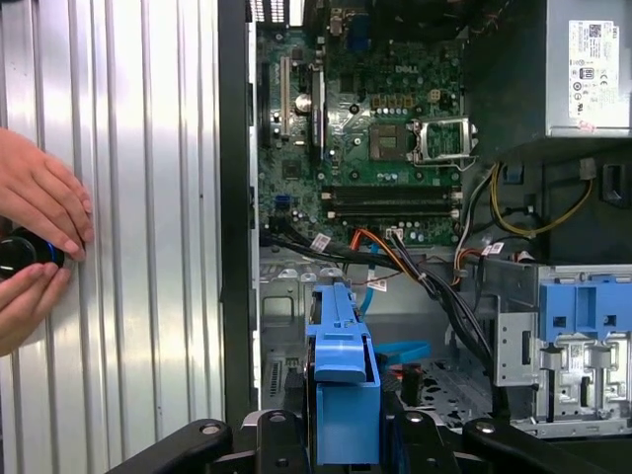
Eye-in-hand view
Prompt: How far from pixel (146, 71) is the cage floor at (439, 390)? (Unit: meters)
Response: approx. 0.480 meters

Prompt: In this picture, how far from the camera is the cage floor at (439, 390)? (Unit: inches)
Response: approx. 16.1 inches

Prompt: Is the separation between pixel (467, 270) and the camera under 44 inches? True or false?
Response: true

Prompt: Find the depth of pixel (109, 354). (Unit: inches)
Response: approx. 17.9 inches

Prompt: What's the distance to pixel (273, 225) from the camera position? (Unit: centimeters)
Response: approx. 42.5 centimeters

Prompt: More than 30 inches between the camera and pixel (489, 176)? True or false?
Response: false

